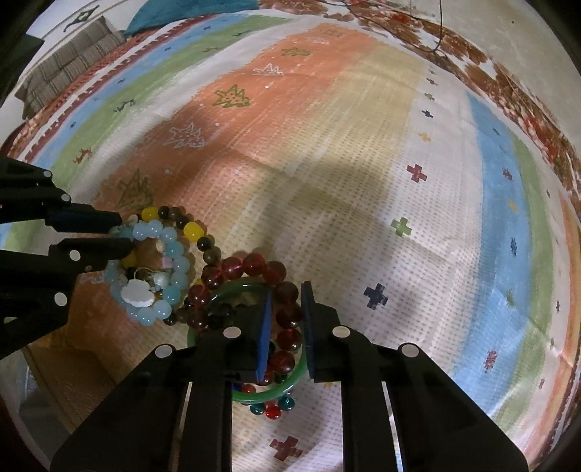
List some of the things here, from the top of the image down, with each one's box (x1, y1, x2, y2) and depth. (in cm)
- light blue bead bracelet: [104, 215, 194, 326], 10.6 cm
- green bangle: [187, 277, 307, 404], 12.2 cm

